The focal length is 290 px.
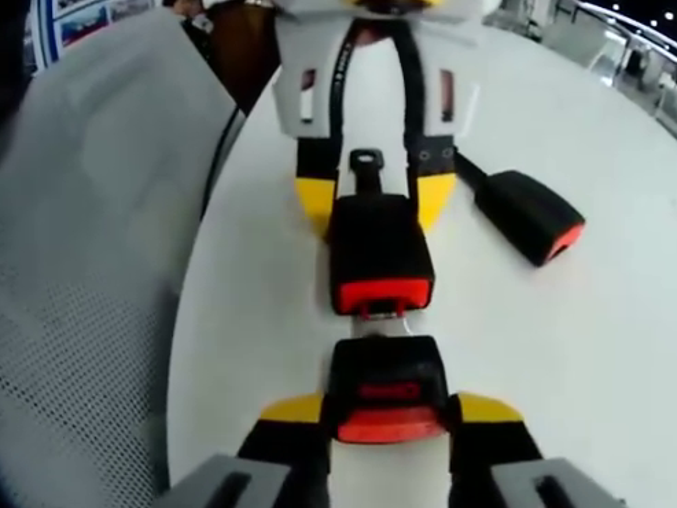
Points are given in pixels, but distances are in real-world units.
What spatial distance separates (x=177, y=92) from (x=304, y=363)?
10.46 inches

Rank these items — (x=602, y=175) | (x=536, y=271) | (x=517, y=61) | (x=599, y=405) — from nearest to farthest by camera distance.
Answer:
1. (x=599, y=405)
2. (x=536, y=271)
3. (x=602, y=175)
4. (x=517, y=61)

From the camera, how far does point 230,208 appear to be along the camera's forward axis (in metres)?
0.215

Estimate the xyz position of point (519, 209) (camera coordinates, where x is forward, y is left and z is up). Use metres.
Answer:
(0.160, -0.115, 0.030)

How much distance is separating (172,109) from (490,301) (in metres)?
0.300

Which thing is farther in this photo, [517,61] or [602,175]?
[517,61]

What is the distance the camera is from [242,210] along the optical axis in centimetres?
21.1

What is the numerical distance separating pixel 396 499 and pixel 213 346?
0.404ft

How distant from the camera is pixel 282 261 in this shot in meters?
0.180

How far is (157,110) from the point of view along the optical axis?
195 millimetres

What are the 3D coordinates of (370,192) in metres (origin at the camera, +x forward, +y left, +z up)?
(0.178, -0.019, 0.038)

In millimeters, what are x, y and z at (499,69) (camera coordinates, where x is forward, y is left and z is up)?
(446, -314, 394)

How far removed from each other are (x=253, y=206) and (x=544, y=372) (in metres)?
0.223

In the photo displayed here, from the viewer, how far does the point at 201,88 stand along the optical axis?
25.1 cm

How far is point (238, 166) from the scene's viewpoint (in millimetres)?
249

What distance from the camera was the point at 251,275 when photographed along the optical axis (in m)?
0.175

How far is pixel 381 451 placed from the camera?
110 millimetres

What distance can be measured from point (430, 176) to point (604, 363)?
160 millimetres

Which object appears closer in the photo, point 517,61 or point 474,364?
point 474,364

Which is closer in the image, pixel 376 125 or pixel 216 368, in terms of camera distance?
pixel 216 368

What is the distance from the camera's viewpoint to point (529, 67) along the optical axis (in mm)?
496

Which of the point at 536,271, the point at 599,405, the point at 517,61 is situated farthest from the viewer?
the point at 517,61

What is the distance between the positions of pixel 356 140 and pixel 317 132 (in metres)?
0.138
